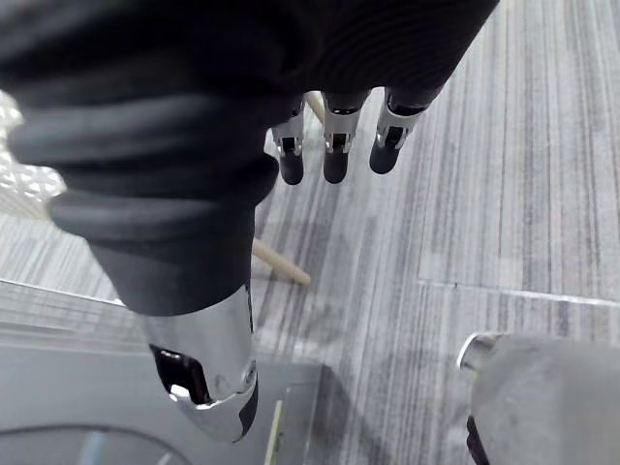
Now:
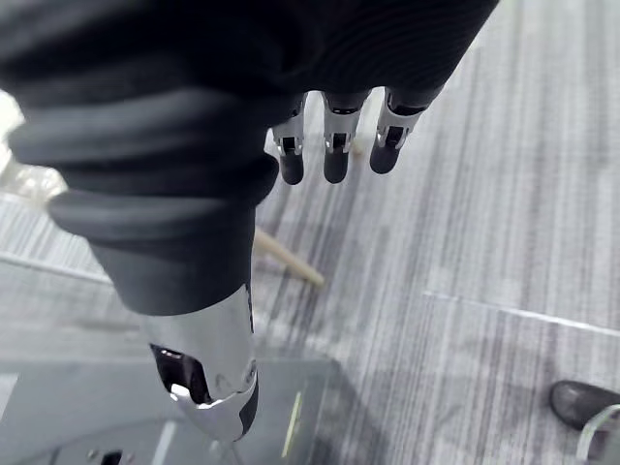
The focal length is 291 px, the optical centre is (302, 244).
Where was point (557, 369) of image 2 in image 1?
[572, 353]
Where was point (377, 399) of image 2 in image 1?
[374, 406]
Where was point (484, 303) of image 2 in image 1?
[483, 287]
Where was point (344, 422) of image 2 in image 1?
[339, 434]
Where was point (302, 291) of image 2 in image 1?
[289, 293]
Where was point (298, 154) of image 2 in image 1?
on the gripper
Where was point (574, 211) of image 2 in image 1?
[572, 179]
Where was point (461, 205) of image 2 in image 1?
[449, 187]
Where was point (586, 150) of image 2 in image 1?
[576, 115]
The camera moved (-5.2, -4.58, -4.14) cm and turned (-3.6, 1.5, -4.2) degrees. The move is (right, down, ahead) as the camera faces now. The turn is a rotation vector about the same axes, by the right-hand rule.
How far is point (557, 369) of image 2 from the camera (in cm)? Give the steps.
In image 1: (572, 353)
Lens distortion: small
Corrected for the turn = (572, 353) rotated by (3.6, -1.5, 4.2) degrees = (545, 349)
Parallax in y = 349 - 369 = -20 px
Pixels from centre = 349 - 244 = 105 px
Depth = (focal length × move down - pixels from centre × move ahead) / parallax = (291 × (-4.58) - 105 × (-4.14)) / (-20) = (-1332.78 - (-434.7)) / (-20) = -898.08 / (-20) = 44.9 cm
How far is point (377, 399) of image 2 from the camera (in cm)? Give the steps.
In image 1: (374, 406)
Lens distortion: small
Corrected for the turn = (374, 406) rotated by (3.6, -1.5, 4.2) degrees = (353, 386)
Parallax in x = 353 - 377 = -24 px
Pixels from centre = 353 - 302 = 51 px
Depth = (focal length × move right - pixels from centre × move ahead) / parallax = (291 × (-5.2) - 51 × (-4.14)) / (-24) = (-1513.2 - (-211.14)) / (-24) = -1302.06 / (-24) = 54.3 cm
